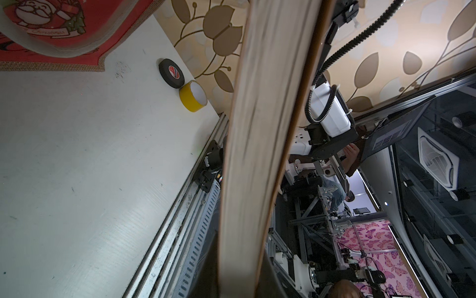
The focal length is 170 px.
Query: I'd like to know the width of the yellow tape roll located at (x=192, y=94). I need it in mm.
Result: 89 mm.
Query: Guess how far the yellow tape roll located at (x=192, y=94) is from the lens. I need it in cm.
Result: 54.0 cm.
